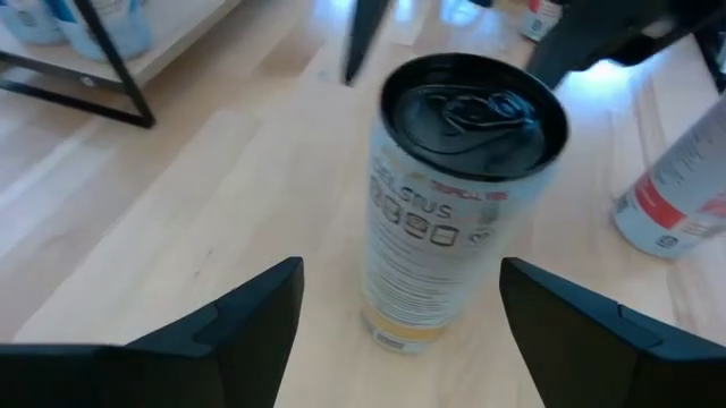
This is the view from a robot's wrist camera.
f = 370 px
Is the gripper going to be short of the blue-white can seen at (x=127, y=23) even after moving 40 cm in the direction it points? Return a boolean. False
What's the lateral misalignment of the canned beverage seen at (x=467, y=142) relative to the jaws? Right 1.8 cm.
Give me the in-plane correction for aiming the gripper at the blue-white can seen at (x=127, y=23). Left 19.0 cm and up 9.3 cm.
